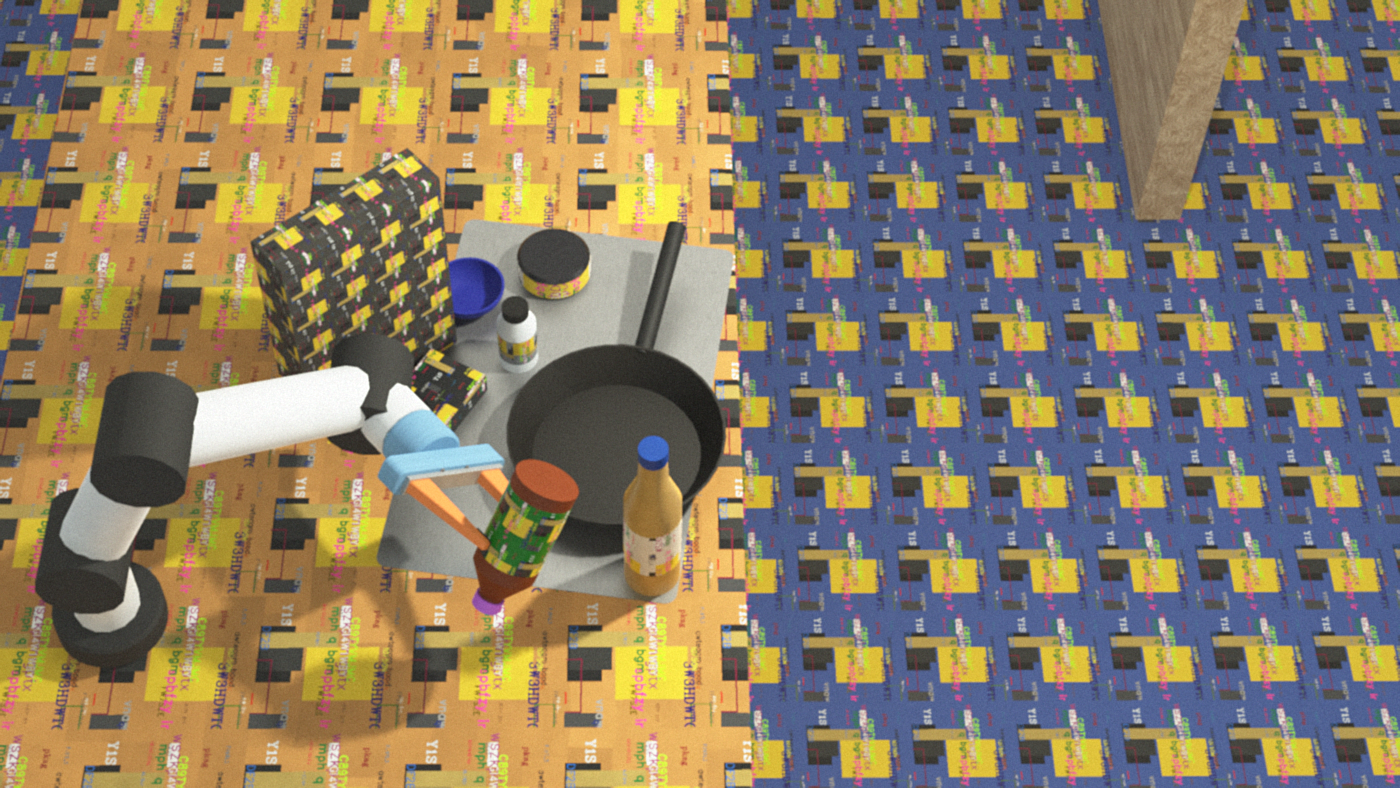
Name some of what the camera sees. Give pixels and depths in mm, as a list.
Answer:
- can (553,263): 2578 mm
- bottle (652,523): 2246 mm

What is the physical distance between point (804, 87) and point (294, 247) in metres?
1.97

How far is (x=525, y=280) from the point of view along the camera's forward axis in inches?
101.63

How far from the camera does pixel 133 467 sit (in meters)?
2.01

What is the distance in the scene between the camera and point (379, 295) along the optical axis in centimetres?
238.6

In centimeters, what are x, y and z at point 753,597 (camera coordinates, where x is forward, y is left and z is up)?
(344.8, -8.3, -31.5)

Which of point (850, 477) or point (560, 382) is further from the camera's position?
point (850, 477)

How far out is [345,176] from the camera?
2.70m

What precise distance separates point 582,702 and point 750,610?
1.17 metres

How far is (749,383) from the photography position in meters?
3.69

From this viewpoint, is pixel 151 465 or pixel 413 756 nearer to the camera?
pixel 151 465

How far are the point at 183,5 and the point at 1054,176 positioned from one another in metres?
1.71

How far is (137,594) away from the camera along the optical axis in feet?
7.52

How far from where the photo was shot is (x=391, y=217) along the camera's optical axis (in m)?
2.31

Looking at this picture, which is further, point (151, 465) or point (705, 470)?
point (705, 470)

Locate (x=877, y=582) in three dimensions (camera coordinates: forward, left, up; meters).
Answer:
(3.469, -0.276, -0.293)

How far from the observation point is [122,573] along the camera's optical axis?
2189mm

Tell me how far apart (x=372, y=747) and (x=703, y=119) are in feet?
3.05
